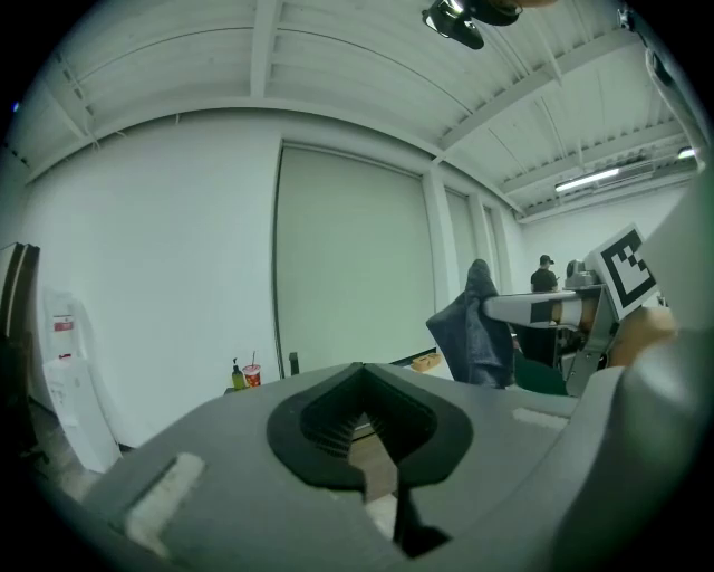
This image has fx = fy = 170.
Based on this photo, what's the distance between the cloth at (474, 330) and the point at (359, 179)? Give it in centimeters. My estimate is 154.2 cm.
How far away from the viewer does the cloth at (474, 330) sit? Give it in centimeters. It's roughly 16.4 cm from the lens.
The point at (451, 340) further away than the point at (212, 313)? no
Please report the distance between the lens and the point at (315, 363). Give it in centimeters. That's 113.0 cm.
Tell me the distance from the viewpoint to the point at (234, 169). Give it in centimeters. The camera is 79.7 cm from the point at (234, 169).
